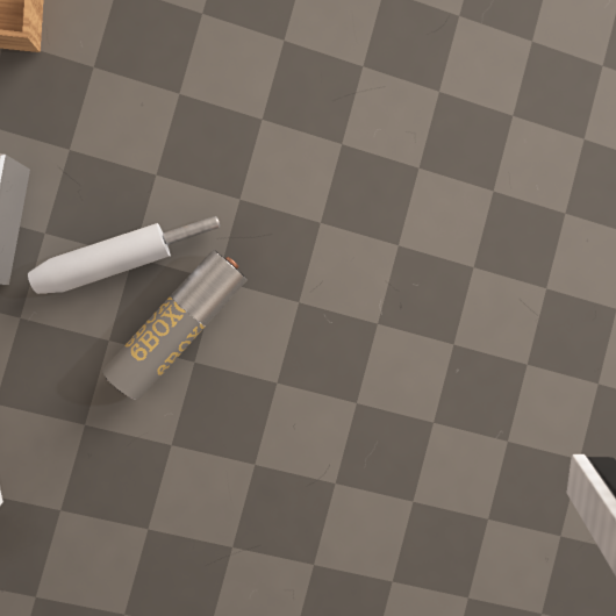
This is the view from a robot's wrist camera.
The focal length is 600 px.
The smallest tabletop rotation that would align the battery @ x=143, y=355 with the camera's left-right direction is 48°.
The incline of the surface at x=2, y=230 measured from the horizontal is 90°.
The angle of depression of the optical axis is 85°.
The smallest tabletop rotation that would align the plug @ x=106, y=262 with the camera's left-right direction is 20°.
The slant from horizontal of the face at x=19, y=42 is 89°.
